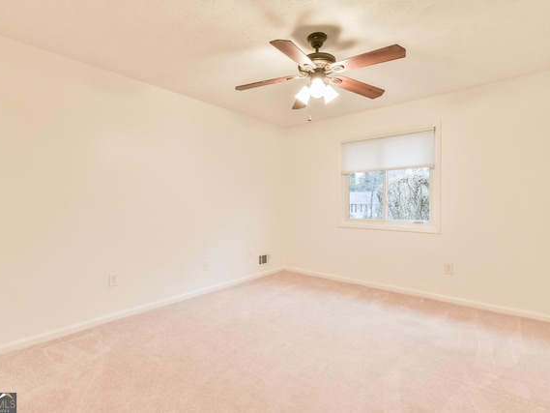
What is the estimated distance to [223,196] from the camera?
411 cm

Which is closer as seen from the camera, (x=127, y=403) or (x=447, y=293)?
(x=127, y=403)

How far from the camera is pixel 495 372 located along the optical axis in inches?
84.2

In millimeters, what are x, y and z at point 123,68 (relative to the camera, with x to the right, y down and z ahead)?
(-1446, -1316, 2842)

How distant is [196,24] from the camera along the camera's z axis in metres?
2.15

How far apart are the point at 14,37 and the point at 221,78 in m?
1.68

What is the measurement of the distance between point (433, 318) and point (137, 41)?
3691 millimetres

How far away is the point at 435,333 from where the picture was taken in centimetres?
277

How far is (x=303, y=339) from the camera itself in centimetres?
262

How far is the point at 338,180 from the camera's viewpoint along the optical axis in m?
4.56

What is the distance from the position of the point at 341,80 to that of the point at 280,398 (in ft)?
7.67

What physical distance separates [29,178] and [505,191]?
14.8 ft

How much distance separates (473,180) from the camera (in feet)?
11.3

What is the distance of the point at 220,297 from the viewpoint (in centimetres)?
368

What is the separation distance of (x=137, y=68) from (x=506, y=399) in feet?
12.4

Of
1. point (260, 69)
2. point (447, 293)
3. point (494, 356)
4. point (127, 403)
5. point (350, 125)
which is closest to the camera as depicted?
point (127, 403)

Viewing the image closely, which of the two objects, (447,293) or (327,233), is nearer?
(447,293)

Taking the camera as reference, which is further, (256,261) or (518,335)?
(256,261)

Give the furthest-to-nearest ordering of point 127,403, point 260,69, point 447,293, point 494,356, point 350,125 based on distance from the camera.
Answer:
point 350,125 > point 447,293 > point 260,69 > point 494,356 > point 127,403

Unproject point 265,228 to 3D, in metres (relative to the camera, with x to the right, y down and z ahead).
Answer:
(-0.16, 0.35, 4.79)

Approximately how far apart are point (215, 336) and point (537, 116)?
374 centimetres

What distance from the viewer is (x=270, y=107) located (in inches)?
159

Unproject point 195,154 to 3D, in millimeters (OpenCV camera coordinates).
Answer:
(-989, -650, 3747)
